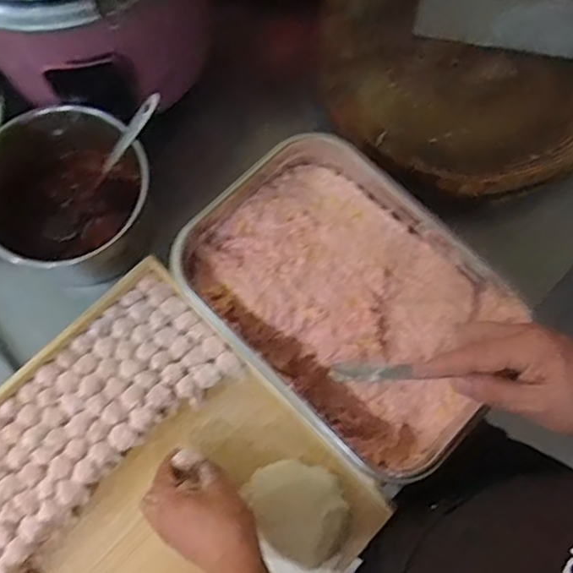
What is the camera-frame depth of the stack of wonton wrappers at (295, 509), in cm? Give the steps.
Edges: (295, 458), (295, 572)
True size parallel to the image plane ≈ 12.1 cm
Size in pixels = 572 − 458 = 114 px
Focal length ≈ 580 px
Distance from the camera = focal length × true size / size in pixels = 580 × 12.1 / 114 = 61.6 cm
